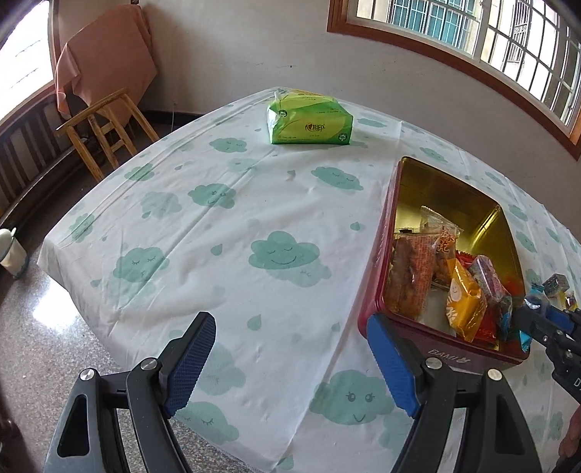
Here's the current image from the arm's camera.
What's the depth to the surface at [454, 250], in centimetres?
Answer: Somewhere near 19.2 centimetres.
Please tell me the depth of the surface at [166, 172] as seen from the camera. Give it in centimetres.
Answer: Depth: 30.9 centimetres.
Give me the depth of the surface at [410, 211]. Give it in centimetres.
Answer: Depth: 28.2 centimetres.
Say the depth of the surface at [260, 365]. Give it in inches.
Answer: 6.2 inches, roughly.
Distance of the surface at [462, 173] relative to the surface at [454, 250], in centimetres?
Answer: 30.6 centimetres
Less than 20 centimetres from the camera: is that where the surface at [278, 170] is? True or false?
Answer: false
